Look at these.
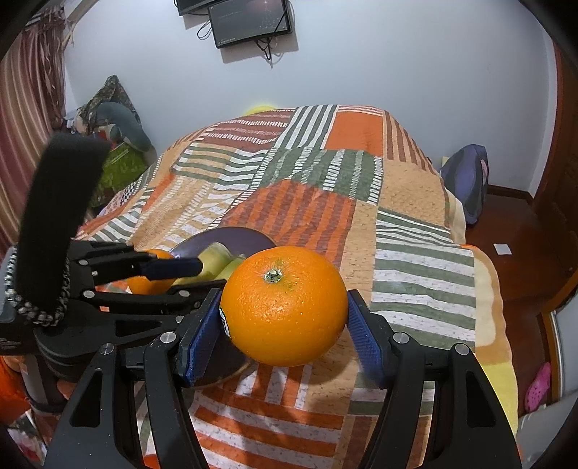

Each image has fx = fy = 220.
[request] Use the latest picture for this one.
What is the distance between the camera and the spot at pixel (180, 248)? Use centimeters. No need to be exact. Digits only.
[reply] 27
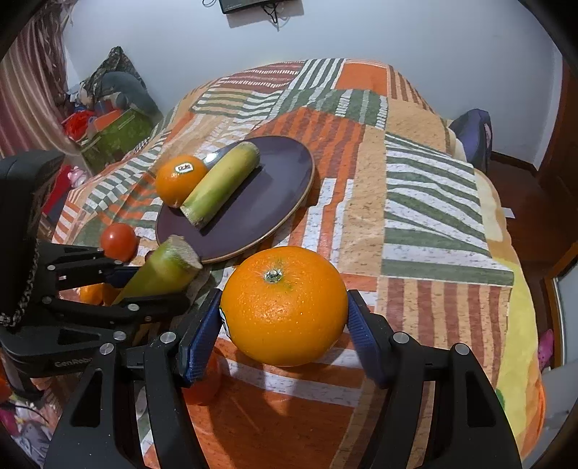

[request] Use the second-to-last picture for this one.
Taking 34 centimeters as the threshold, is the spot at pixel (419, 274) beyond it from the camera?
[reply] No
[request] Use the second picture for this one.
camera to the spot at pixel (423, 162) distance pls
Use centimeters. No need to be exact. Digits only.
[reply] 21
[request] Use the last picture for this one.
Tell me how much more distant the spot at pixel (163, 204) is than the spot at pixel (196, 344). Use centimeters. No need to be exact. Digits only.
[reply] 19
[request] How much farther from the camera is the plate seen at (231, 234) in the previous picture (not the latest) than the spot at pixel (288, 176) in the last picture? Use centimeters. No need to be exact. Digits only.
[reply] 4
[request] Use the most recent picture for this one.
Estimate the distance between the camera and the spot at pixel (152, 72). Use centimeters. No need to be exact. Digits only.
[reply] 101
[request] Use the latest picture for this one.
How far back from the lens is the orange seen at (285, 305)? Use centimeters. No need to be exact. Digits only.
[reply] 9
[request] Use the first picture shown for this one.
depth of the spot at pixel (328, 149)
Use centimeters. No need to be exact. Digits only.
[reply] 39
